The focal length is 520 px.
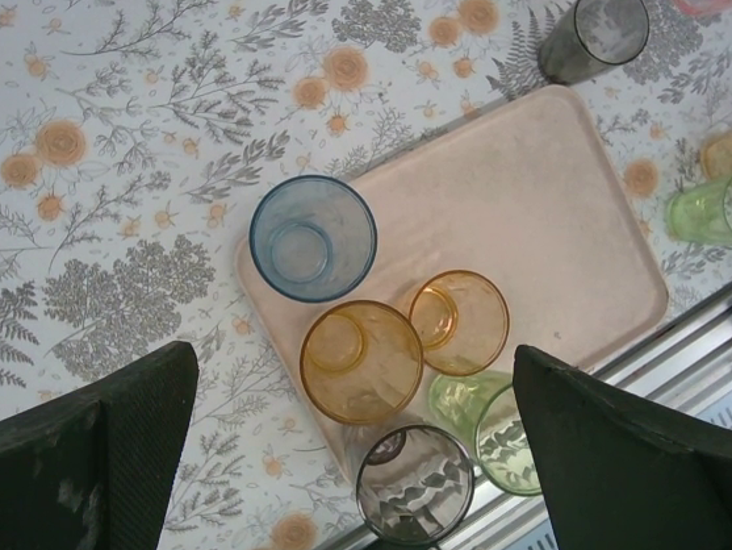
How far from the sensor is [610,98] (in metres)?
0.543

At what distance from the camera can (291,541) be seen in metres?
0.466

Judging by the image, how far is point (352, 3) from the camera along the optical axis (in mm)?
490

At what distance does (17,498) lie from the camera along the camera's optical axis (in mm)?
68

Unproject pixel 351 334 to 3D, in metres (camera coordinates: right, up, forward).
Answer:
(-0.012, -0.050, 0.432)

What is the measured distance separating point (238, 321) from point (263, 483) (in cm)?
15.0

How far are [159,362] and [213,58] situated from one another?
0.413 metres

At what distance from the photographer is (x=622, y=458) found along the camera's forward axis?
0.089m

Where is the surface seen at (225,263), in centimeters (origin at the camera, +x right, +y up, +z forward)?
(-12.7, 1.0, 46.0)

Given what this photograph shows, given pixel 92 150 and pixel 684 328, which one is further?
pixel 684 328

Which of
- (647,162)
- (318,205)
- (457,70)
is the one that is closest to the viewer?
(318,205)

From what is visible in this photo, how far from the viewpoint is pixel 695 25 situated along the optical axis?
0.567m

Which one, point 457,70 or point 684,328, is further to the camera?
point 684,328

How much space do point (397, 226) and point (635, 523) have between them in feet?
1.356

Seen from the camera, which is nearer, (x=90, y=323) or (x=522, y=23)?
(x=90, y=323)

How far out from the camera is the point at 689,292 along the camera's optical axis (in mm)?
557

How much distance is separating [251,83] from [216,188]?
4.01 inches

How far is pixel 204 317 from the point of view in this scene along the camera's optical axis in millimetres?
455

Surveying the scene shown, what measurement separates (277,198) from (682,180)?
454mm

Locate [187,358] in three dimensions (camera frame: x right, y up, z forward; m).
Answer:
(-0.049, -0.023, 0.138)

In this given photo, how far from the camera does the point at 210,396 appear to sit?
0.454 m

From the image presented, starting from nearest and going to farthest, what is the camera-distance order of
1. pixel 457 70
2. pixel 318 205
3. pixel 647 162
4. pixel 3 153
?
pixel 318 205
pixel 3 153
pixel 457 70
pixel 647 162

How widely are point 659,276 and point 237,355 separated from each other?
433mm
